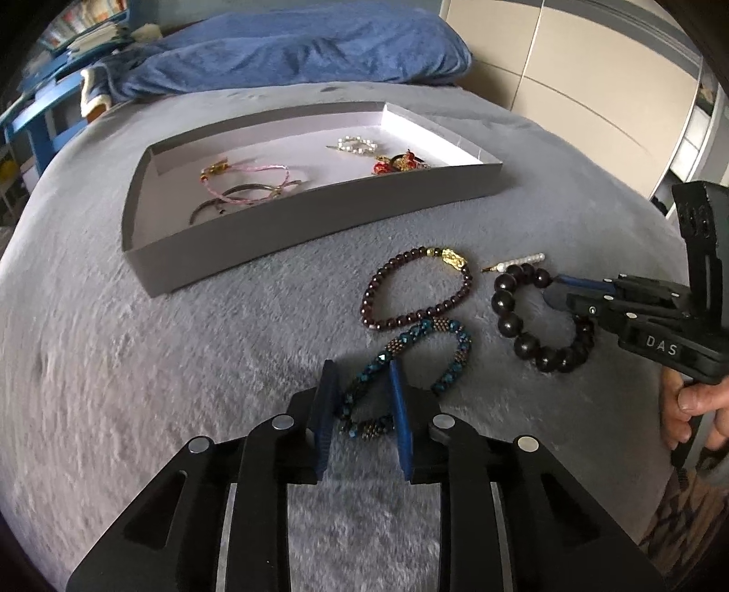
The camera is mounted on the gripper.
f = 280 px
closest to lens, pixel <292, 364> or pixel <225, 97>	Pixel <292, 364>.
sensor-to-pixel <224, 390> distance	104 mm.
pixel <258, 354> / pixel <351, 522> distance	80 mm.
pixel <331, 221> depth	159 mm.
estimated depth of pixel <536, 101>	956 mm.
